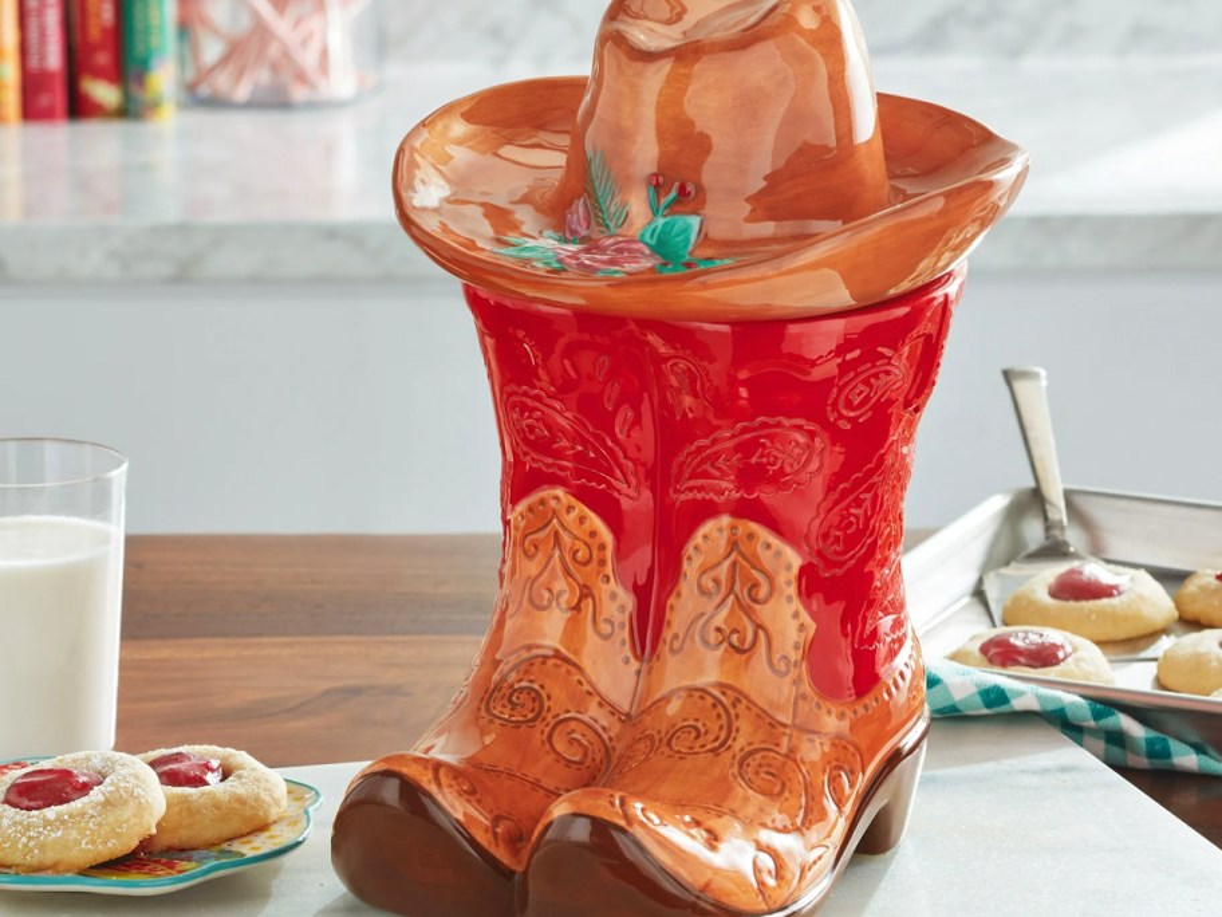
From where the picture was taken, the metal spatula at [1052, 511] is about 122.7 centimeters away.
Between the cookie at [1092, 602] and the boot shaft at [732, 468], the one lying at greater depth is the cookie.
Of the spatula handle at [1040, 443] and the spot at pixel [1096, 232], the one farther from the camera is the spot at pixel [1096, 232].
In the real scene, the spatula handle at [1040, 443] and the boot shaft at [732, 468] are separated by 46.2 centimeters, point to point.
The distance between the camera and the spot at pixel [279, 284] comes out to 163.7 centimeters.
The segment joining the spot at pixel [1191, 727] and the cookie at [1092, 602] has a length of 15.5 centimeters.
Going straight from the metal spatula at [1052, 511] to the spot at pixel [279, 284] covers 59.7 centimeters.
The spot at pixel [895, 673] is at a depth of 84.5 centimeters.
